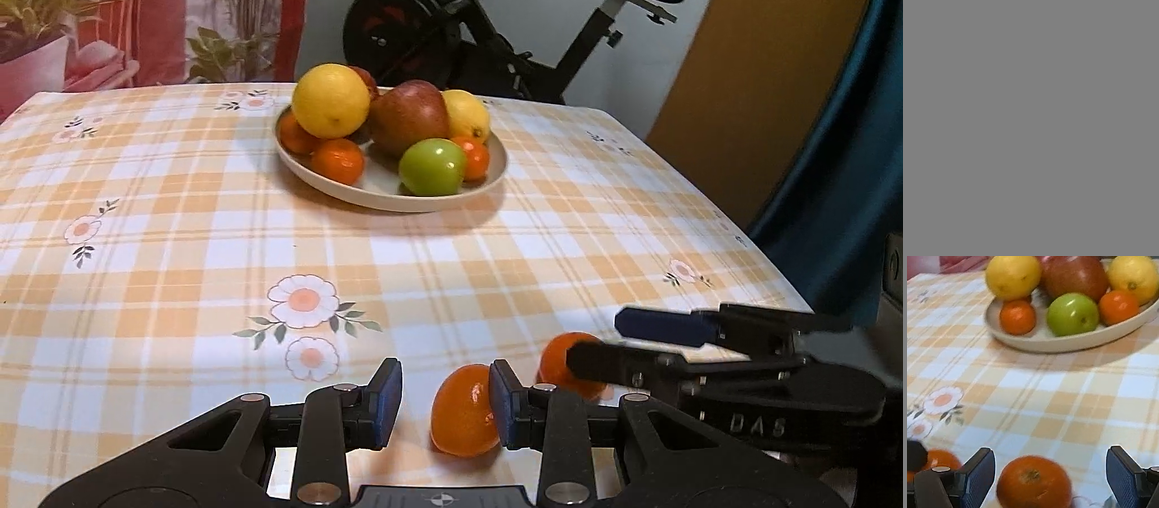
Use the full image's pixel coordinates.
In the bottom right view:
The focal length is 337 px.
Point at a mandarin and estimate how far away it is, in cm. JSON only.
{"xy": [1034, 489], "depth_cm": 15.8}
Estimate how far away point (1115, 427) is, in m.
0.22
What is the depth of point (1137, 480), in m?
0.10
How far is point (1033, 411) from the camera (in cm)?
25.4
